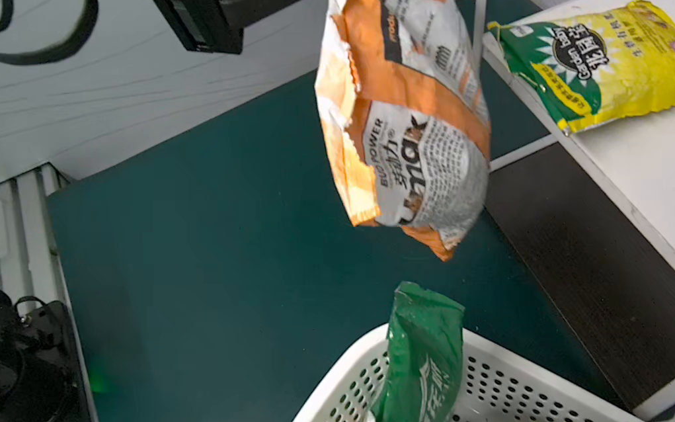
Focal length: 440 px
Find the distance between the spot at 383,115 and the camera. Estimated at 19.0 centimeters.
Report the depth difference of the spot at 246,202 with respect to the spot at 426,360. It's 32.6 centimeters farther away.
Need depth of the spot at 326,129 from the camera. Approximately 18.5 centimeters.
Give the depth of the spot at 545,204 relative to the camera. Looks like 49.1 centimeters.
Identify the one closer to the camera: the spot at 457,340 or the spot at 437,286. Looks like the spot at 457,340.
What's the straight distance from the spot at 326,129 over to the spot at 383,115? ~2.5 centimeters
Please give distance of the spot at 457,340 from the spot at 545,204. Around 29.2 centimeters.
